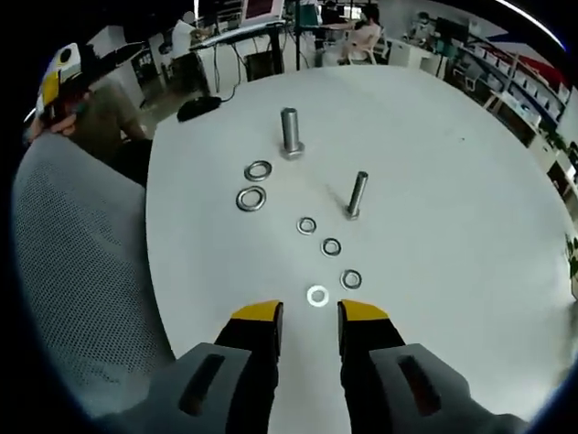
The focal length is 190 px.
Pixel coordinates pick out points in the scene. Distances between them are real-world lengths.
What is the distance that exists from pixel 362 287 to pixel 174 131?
0.453 meters

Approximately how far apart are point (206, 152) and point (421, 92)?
609mm

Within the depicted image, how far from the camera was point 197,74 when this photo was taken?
2340 mm

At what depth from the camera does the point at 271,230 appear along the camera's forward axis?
0.194 m

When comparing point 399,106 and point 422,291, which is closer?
point 422,291

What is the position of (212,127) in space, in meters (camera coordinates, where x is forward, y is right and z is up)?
(0.321, -0.149, 0.170)

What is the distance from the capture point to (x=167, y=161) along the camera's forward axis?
0.928 feet

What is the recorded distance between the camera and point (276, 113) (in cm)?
32.0

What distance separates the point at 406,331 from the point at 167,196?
0.328 m

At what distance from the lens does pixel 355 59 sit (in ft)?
4.696

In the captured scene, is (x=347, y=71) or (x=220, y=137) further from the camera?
(x=347, y=71)

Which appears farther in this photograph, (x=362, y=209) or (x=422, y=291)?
(x=362, y=209)

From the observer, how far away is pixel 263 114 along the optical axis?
0.322m

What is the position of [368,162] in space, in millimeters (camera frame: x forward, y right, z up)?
(234, 104, 73)

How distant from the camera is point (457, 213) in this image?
0.178m

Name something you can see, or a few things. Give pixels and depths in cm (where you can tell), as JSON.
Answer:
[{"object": "pale white washer", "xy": [317, 296], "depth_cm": 15.5}, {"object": "thinner threaded stud", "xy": [356, 195], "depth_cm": 16.3}, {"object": "round white table", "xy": [471, 181]}, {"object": "thick threaded stud", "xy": [290, 133], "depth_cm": 21.6}]

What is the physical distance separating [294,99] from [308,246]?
0.323 metres

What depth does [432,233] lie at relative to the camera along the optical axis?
0.171 metres
